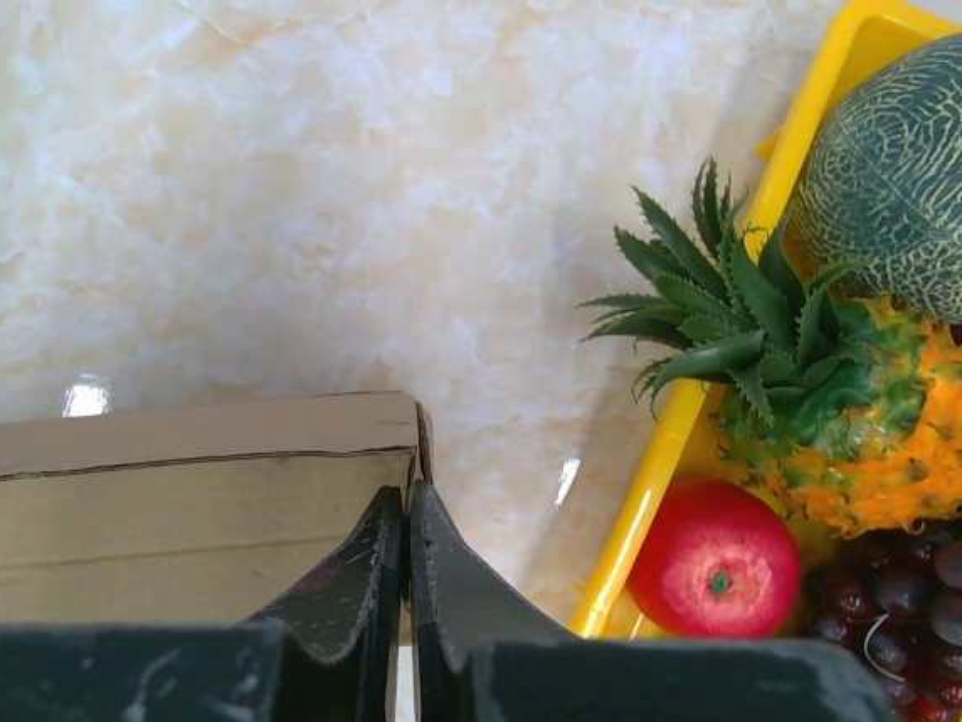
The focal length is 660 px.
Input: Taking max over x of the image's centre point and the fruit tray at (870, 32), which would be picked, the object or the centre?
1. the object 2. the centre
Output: 1
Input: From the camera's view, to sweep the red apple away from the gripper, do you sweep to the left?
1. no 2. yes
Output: 1
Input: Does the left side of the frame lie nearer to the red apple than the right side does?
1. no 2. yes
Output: 1
